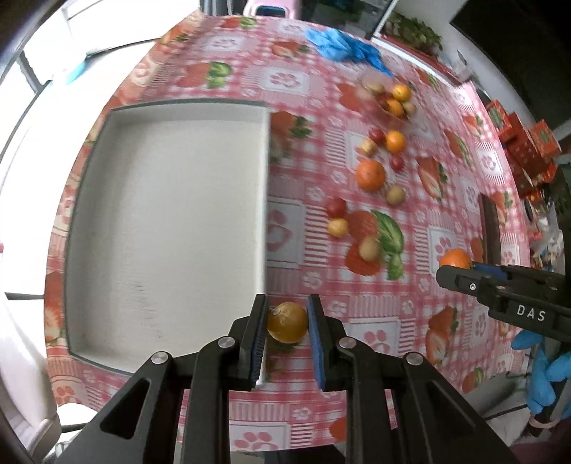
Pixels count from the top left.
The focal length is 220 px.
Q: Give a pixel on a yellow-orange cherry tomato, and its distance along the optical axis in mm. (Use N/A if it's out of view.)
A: (287, 322), 117 mm
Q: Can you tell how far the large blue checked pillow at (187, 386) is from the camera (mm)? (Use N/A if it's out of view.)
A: N/A
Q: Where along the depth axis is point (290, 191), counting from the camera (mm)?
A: 241 mm.
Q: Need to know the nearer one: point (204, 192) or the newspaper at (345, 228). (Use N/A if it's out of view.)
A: N/A
